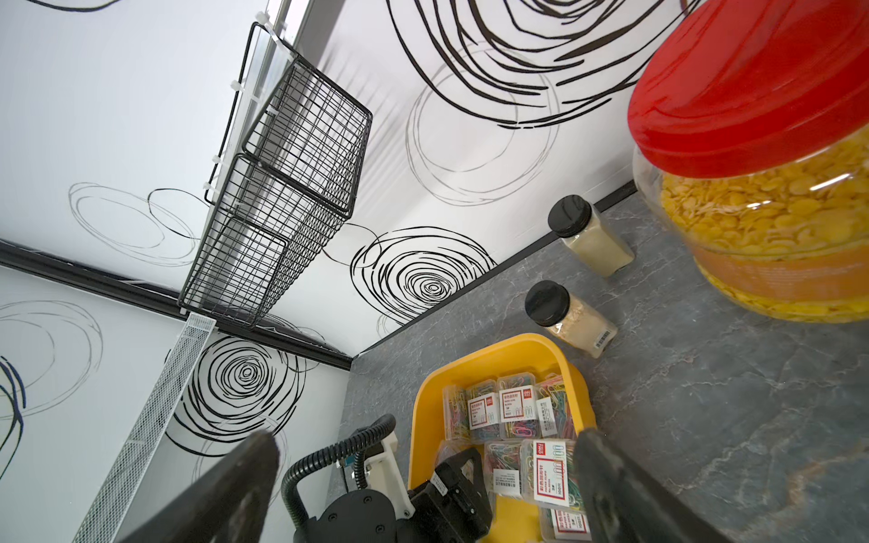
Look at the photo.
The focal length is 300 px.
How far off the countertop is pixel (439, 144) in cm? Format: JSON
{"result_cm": 20.9}
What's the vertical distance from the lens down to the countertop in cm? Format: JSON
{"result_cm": 35.4}
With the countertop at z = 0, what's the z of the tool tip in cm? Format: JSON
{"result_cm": 28.7}
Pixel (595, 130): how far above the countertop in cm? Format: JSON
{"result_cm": 7.7}
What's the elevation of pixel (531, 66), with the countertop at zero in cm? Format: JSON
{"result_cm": 19.1}
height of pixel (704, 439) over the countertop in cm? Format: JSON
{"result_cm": 0.0}
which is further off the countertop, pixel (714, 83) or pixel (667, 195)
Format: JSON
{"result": "pixel (714, 83)"}
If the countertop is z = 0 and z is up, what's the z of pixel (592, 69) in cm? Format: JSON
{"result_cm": 14.0}
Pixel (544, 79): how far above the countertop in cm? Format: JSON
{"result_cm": 17.0}
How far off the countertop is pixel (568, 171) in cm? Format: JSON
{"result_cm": 5.1}
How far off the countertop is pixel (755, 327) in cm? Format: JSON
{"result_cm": 0.0}
